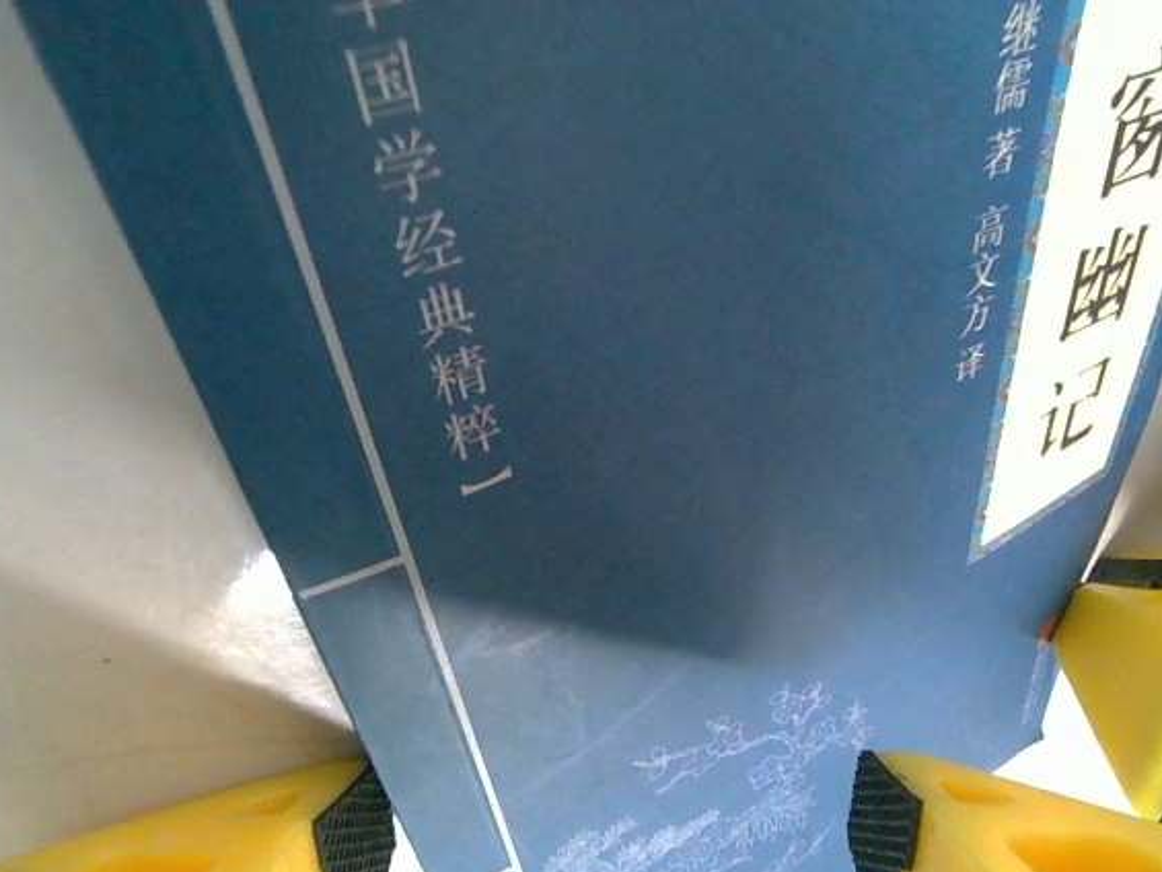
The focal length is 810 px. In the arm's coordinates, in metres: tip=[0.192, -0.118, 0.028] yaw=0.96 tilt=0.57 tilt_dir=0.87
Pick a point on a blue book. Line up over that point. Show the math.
Blue book: pixel (729, 369)
Going straight down, the gripper lands at: (594, 756)
Error right in the image ≈ 0.016 m
Error up in the image ≈ 0.047 m
Image right, in the arm's axes = (cos(yaw), sin(yaw)) = (cos(0.96), sin(0.96)) = (0.574, 0.819)
Image up, in the arm's axes = (-sin(yaw), cos(yaw)) = (-0.819, 0.574)
Move = error right × image right + error up × image up = 0.016 × (0.574, 0.819) + 0.047 × (-0.819, 0.574) = (-0.029, 0.040) m
Target = tip + move = (0.192, -0.118) + (-0.029, 0.040) = (0.163, -0.078) m
Length of the move = √((-0.029)² + 0.040²) = 0.049 m
Lined up to begin with (within 0.02 m)? 0.049 ≥ 0.02, so no
